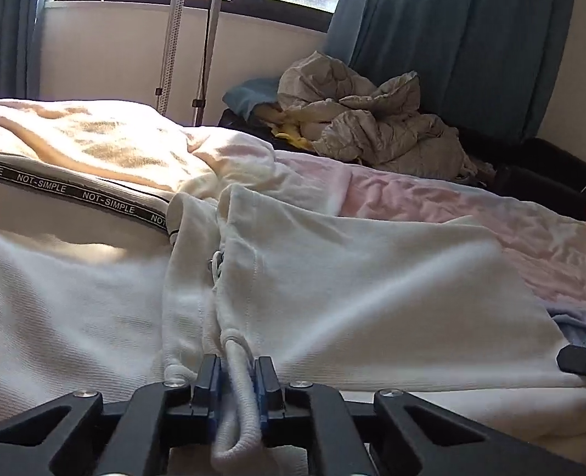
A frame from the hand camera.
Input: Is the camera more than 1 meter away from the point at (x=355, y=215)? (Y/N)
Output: N.
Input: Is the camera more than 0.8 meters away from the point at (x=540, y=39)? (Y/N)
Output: Y.
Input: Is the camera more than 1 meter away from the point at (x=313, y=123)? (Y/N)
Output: Y.
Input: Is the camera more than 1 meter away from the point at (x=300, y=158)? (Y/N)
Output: N.
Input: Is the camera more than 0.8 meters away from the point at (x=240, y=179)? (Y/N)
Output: N.
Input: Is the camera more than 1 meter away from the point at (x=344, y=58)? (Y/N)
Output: Y.
